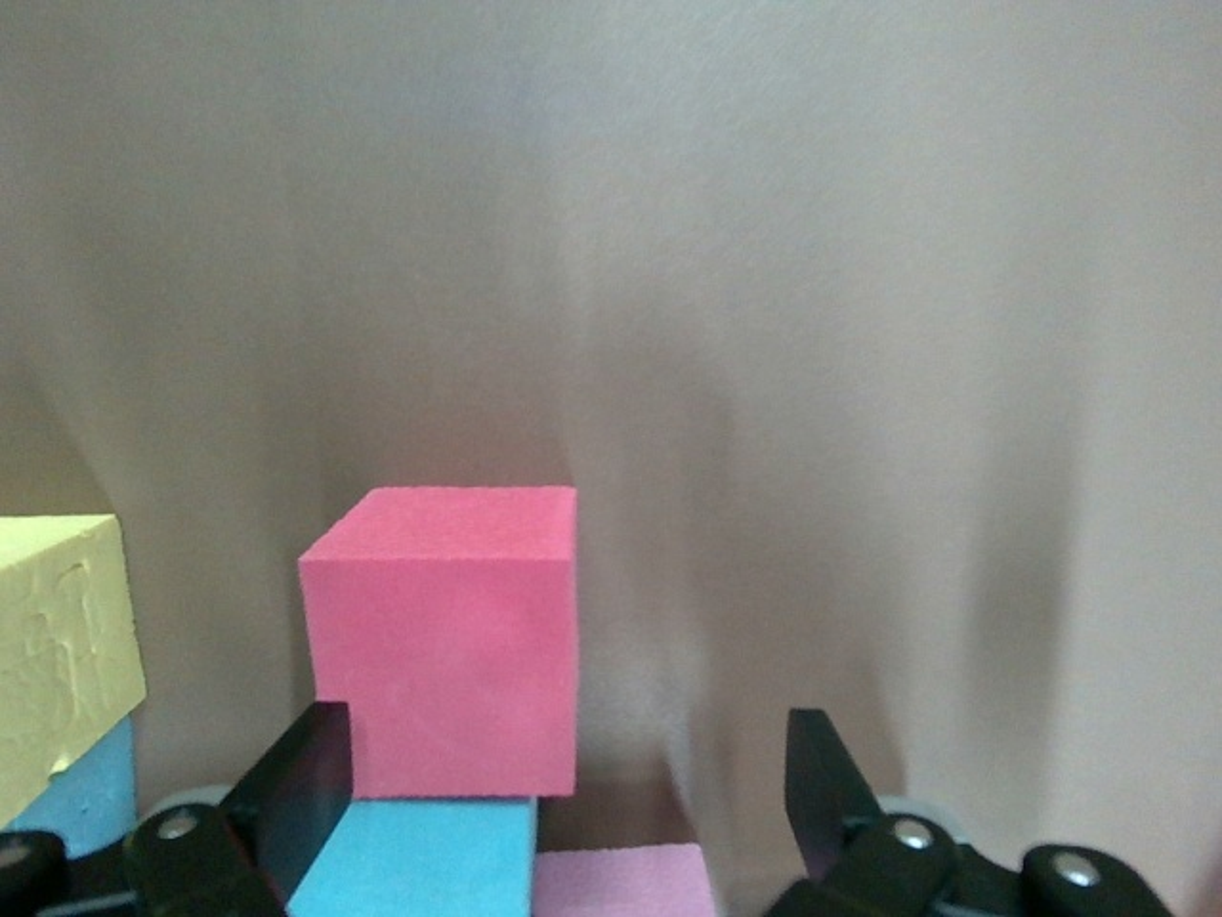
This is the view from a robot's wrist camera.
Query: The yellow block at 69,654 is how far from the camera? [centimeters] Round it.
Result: 19
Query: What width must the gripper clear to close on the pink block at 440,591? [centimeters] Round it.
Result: 6
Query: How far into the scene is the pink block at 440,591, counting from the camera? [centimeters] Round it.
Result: 16
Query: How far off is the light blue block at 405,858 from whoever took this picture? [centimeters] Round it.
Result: 17
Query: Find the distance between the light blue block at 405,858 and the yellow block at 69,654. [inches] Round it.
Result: 4
